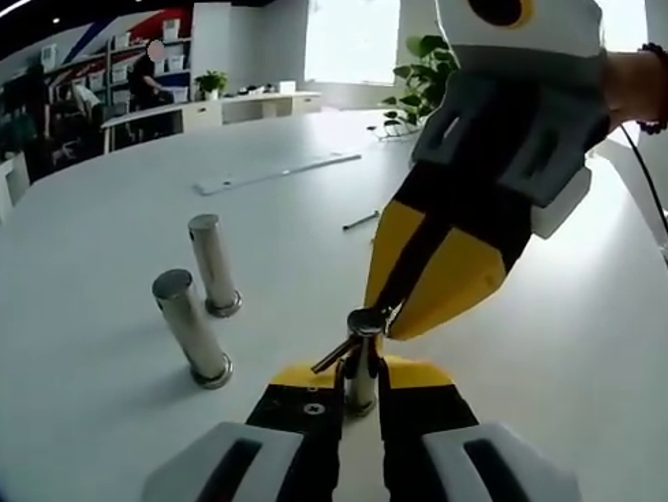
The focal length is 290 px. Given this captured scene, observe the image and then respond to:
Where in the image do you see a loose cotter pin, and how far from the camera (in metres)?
[359, 222], 0.293 metres

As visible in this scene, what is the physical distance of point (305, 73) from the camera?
3.712 meters

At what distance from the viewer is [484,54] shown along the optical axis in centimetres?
9.3

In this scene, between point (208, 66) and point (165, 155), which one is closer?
point (165, 155)

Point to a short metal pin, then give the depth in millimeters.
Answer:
[362, 370], 110 millimeters

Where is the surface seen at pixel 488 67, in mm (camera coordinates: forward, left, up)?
(101, -71, 85)

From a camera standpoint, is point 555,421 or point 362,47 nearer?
point 555,421

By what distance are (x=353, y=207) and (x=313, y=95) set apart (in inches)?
127.06

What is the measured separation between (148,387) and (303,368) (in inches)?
4.22

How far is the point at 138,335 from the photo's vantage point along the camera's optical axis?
0.514ft

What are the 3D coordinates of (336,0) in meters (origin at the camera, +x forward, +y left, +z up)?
(2.810, 0.037, 3.331)

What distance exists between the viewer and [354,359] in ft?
0.349

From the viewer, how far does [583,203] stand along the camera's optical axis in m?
0.396

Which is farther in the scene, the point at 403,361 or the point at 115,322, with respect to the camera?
the point at 115,322

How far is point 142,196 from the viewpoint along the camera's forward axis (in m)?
0.351

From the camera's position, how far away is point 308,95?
2.982 metres

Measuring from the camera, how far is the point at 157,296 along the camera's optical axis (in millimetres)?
103

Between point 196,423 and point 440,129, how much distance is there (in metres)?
0.185

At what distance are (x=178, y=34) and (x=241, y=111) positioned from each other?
2141 millimetres
